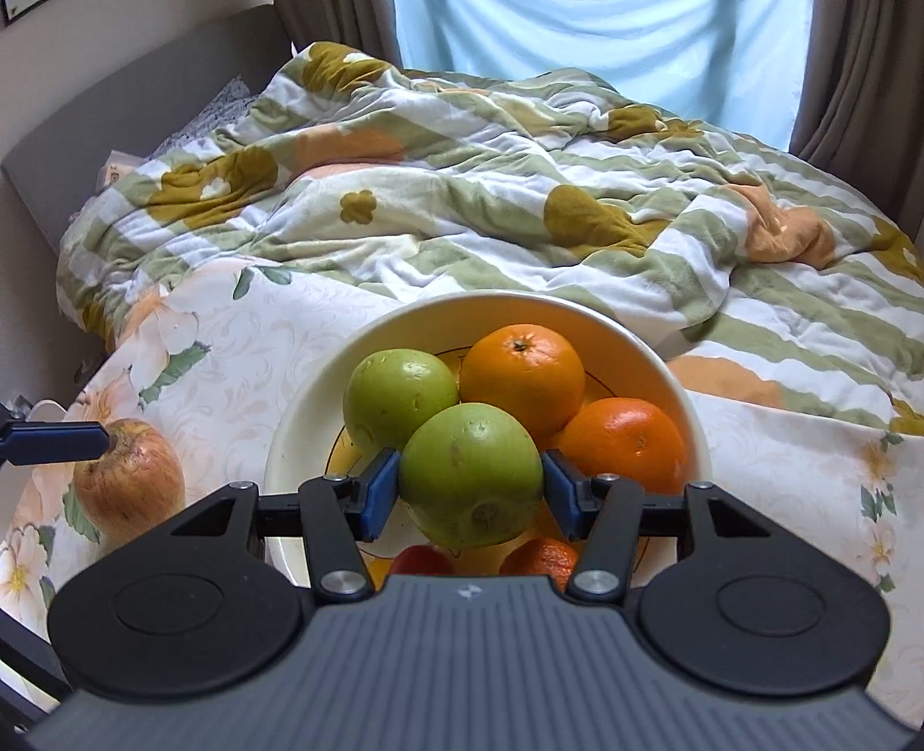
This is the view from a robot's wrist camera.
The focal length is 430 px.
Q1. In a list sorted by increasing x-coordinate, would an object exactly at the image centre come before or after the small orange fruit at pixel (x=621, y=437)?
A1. Before

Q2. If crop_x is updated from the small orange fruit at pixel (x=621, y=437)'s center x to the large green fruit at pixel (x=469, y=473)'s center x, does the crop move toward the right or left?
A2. Left

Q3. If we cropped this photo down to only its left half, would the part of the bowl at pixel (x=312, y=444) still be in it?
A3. Yes

